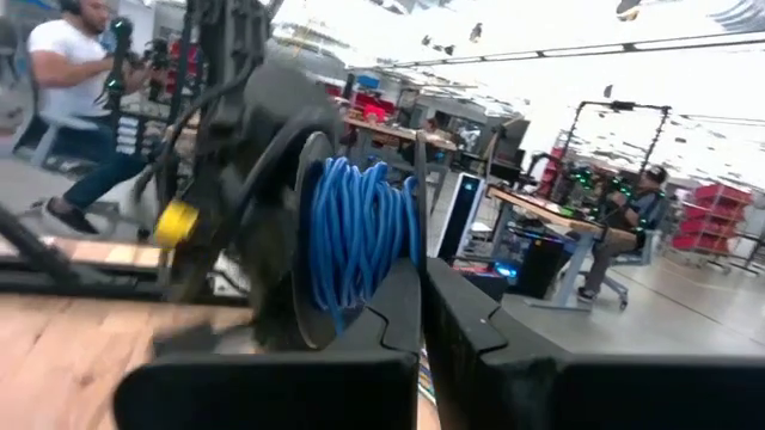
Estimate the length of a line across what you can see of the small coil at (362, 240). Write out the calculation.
True span: about 3.8 cm
Edges: (298, 240), (426, 240)
Apparent span = 426 - 298 = 128 px
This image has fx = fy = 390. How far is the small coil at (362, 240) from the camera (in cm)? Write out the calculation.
Distance from the camera = focal length * true span / apparent span = 390 * 3.8 / 128 = 11.6 cm
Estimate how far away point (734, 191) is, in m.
4.658
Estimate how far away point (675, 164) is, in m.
4.562
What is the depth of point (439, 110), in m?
5.092
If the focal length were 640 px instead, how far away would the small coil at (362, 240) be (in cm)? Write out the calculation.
Distance from the camera = focal length * true span / apparent span = 640 * 3.8 / 128 = 19.0 cm
